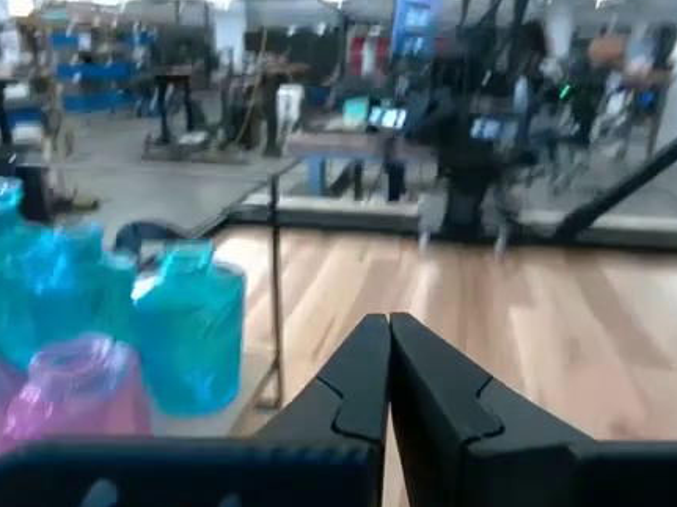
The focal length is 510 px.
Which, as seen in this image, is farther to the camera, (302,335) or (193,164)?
(193,164)

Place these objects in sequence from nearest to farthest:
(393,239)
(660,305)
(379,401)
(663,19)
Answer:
(379,401) < (660,305) < (393,239) < (663,19)

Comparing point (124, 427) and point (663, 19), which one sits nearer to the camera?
point (124, 427)

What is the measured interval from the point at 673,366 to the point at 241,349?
375 mm

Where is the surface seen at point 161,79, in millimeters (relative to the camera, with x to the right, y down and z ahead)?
(-1885, -1854, 5403)

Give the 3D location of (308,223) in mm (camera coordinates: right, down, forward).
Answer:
(-46, -47, 796)

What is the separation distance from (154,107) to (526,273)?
5590 millimetres

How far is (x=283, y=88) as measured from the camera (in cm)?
507.3

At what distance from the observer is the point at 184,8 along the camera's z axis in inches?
201.09

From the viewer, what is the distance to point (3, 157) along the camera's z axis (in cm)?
330.9

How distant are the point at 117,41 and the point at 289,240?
548.6cm

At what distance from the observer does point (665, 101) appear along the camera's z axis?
4214mm

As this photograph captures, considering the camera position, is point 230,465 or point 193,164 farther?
point 193,164

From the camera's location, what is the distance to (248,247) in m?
0.731

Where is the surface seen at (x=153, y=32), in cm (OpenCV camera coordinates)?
(-192.1, -229.8, 525.9)

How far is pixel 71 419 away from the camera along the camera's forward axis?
0.697ft

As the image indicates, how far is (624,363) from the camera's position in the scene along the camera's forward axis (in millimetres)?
445

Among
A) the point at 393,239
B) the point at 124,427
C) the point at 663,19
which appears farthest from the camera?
the point at 663,19

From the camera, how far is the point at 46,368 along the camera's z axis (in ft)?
0.711

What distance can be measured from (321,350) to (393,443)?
38.3 cm

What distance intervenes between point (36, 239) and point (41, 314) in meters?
0.051

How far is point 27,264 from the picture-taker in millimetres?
300

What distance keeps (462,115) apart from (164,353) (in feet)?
1.330
